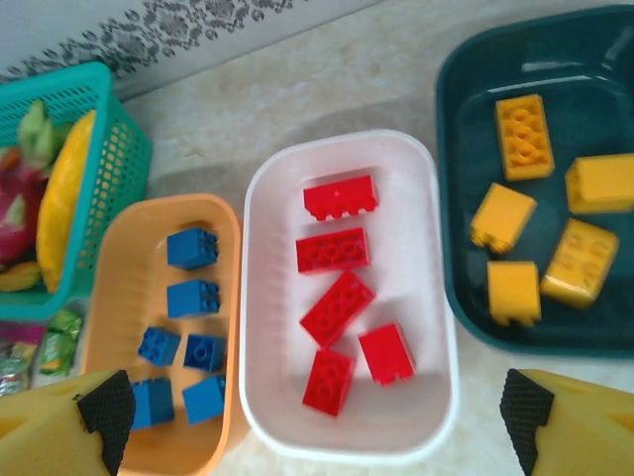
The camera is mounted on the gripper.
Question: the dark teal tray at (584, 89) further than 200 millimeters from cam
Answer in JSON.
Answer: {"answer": true}

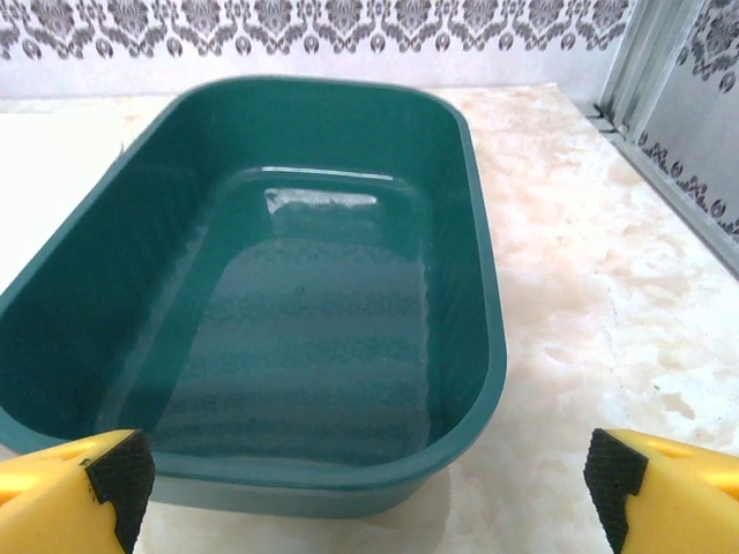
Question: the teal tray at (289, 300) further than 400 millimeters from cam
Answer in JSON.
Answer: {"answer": false}

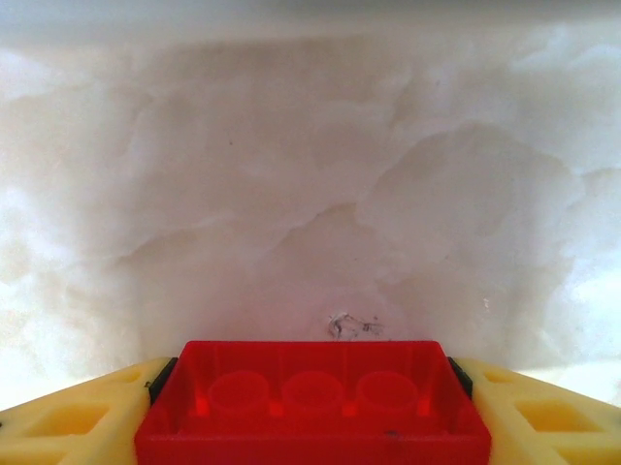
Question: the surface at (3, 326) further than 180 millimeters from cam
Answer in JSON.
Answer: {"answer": false}

